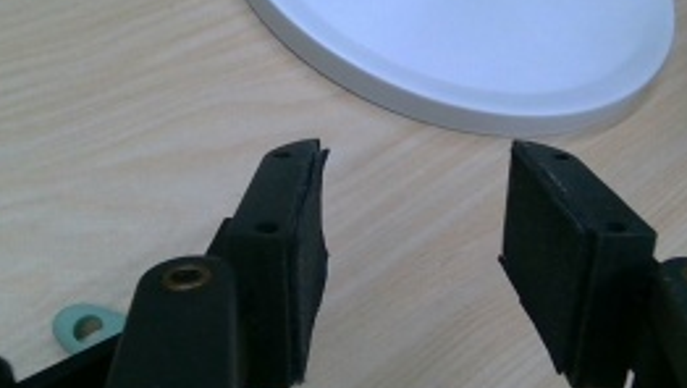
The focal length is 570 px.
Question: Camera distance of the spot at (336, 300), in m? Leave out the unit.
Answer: 0.166

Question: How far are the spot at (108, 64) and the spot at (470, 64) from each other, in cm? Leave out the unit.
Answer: 12.8

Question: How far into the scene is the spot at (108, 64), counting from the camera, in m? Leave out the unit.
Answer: 0.196

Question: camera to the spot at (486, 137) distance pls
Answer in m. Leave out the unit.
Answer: 0.208

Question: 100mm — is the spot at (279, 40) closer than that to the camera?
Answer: No.

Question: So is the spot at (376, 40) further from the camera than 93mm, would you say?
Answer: Yes.

